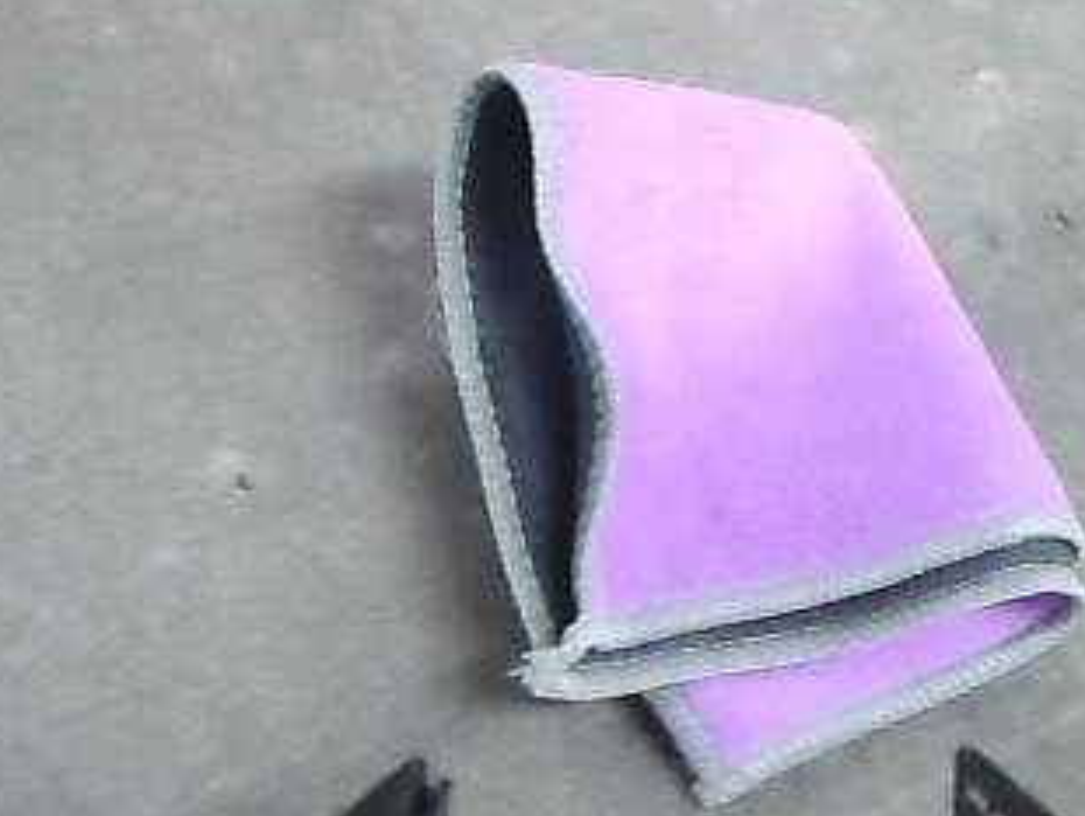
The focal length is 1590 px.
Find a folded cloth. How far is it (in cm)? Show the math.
Location: (754, 415)
Edge pixels: (554, 66), (858, 736)
Span in pixels = sqrt((858 - 554)**2 + (736 - 66)**2) = 736 px
True span ~ 14.8 cm
Depth = focal length * true span / span in pixels = 1590 * 14.8 / 736 = 32.0 cm
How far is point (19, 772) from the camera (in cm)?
27.2
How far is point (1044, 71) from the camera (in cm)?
43.6
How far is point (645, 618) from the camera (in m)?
0.29
